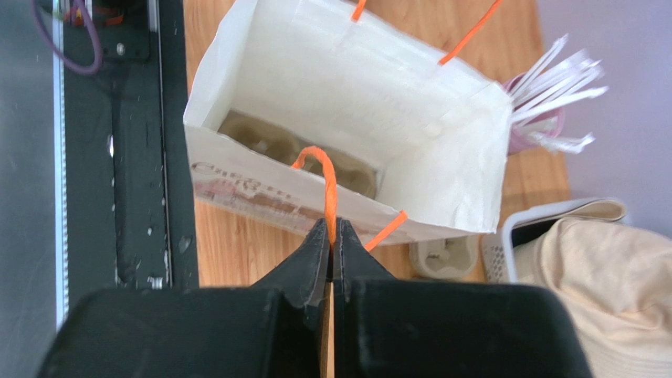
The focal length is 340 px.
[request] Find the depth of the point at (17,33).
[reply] 450 mm
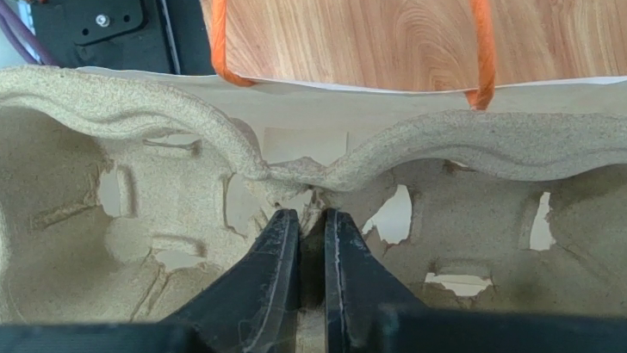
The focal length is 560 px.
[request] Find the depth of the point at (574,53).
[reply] 410 mm
